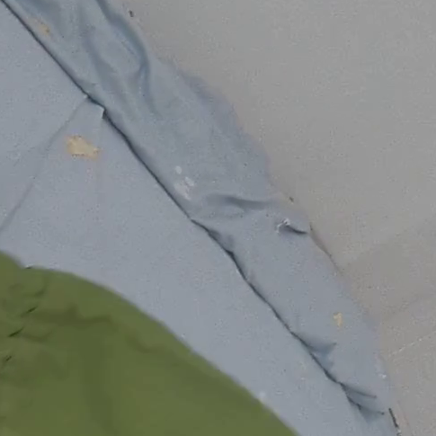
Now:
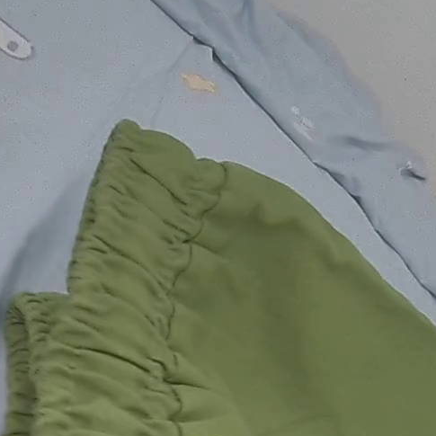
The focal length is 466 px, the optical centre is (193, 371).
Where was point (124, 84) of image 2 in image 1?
[3, 157]
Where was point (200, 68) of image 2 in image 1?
[87, 131]
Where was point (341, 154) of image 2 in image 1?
[219, 212]
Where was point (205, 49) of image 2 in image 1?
[97, 110]
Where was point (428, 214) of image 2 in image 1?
[301, 268]
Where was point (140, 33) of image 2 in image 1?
[31, 98]
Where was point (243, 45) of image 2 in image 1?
[134, 106]
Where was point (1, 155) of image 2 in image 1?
out of view
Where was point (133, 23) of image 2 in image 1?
[26, 87]
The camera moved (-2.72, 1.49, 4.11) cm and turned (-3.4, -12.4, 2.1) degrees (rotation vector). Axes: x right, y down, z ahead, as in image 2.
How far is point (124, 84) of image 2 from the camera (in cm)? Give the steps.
In image 1: (3, 157)
Lens distortion: too large to triangulate
Depth by eye ≈ 24.1 cm
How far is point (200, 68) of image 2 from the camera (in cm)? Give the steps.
In image 1: (87, 131)
Lens distortion: too large to triangulate
Depth by eye ≈ 35.4 cm
